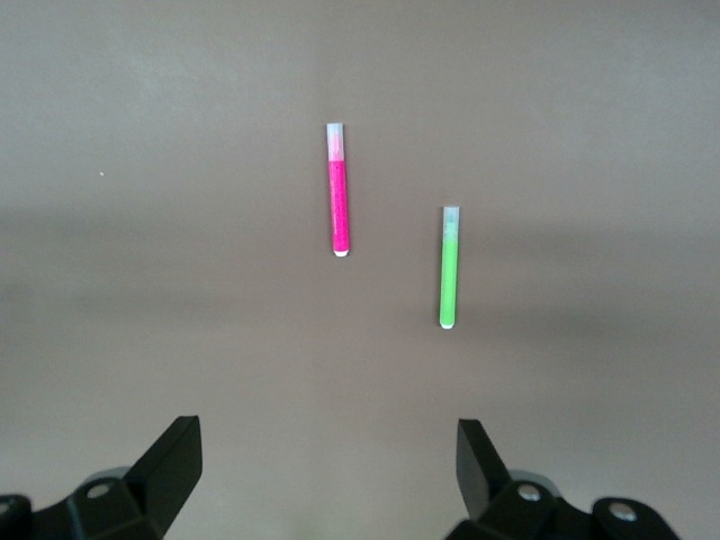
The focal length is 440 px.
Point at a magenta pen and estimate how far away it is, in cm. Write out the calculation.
Location: (335, 149)
Opposite edges: (334, 123), (341, 255)
Span in the image = sqrt((341 - 334)^2 + (255 - 123)^2) = 132 px
Real span: about 13.3 cm
Distance = focal length * real span / span in the image = 440 * 13.3 / 132 = 44.3 cm
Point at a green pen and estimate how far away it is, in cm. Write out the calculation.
Location: (451, 213)
Opposite edges: (446, 329), (451, 206)
Span in the image = sqrt((451 - 446)^2 + (329 - 206)^2) = 123 px
Real span: about 13.4 cm
Distance = focal length * real span / span in the image = 440 * 13.4 / 123 = 47.9 cm
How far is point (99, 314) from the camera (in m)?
0.495
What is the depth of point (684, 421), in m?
0.506
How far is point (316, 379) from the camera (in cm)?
50.8
